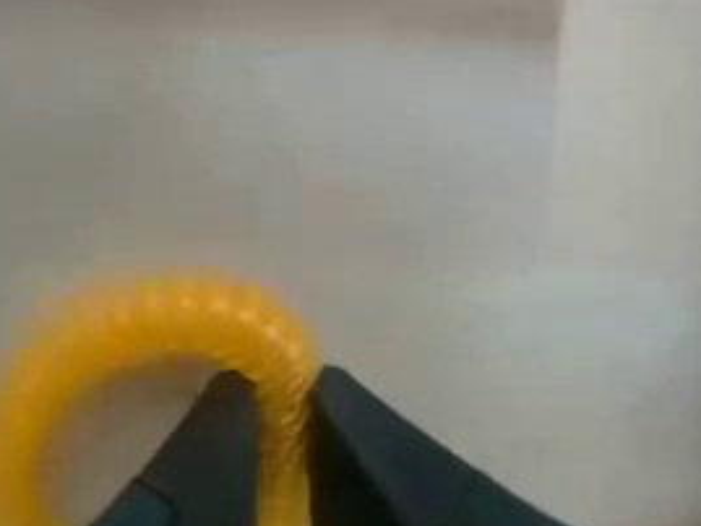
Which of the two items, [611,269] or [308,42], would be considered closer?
[308,42]

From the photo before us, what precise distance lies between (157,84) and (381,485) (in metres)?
0.062

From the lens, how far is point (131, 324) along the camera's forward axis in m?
0.110

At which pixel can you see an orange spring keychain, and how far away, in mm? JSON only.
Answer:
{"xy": [128, 420], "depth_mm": 117}

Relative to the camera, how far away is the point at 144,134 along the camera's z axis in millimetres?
111

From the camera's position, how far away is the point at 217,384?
0.330ft

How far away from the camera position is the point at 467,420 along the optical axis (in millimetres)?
133

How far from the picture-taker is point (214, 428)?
3.38 inches

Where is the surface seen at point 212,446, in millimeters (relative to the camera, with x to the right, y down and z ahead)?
(-14, 18, 81)

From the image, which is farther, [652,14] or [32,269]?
[652,14]

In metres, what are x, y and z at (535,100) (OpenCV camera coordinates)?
(0.026, -0.023, 0.127)

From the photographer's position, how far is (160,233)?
11.3 centimetres

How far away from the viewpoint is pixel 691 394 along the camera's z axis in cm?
14.4

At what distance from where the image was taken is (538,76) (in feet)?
0.415

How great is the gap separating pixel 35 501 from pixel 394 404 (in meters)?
0.054
